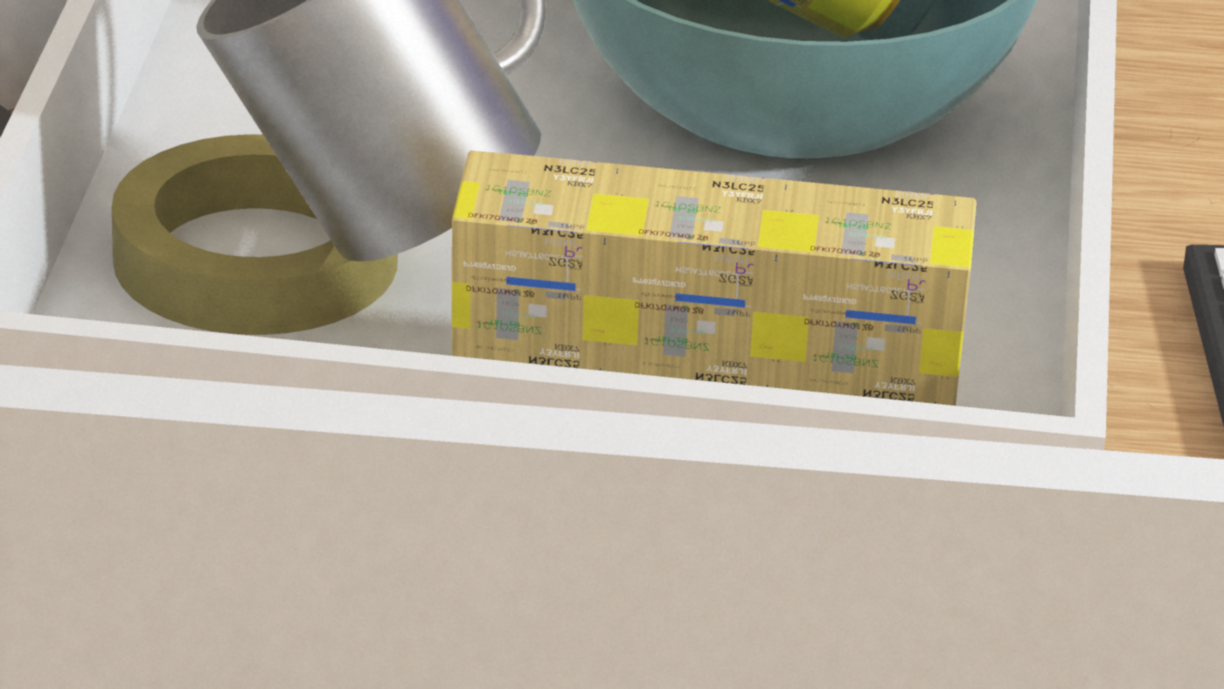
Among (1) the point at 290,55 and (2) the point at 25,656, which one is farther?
(1) the point at 290,55

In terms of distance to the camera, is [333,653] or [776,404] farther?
[776,404]

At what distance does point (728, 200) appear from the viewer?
1451mm

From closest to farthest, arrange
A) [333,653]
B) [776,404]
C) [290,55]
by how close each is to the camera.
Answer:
[333,653] → [776,404] → [290,55]

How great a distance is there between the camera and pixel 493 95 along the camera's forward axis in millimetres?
1508

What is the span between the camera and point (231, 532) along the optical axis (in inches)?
43.88

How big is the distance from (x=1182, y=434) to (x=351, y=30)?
33.4 centimetres

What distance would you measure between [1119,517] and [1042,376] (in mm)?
452

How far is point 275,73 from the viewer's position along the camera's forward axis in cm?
148.0

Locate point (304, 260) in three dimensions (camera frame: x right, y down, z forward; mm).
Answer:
(-113, -31, 1540)

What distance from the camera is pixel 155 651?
113.7cm

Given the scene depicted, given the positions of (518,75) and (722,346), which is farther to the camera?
(518,75)

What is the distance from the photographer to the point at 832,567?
43.55 inches

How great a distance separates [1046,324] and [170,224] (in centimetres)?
33.5

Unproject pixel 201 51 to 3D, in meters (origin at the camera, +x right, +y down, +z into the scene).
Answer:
(-0.169, -0.121, 1.723)

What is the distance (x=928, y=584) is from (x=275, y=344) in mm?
360

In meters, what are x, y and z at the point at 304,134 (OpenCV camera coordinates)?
(-0.109, -0.075, 1.492)

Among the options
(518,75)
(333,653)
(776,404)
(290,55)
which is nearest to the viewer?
(333,653)

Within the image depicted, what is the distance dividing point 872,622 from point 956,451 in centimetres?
5.3

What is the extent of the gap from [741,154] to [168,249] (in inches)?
9.99

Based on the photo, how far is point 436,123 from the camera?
1490mm

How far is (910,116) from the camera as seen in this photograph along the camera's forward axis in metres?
1.624

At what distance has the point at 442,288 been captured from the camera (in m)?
1.574
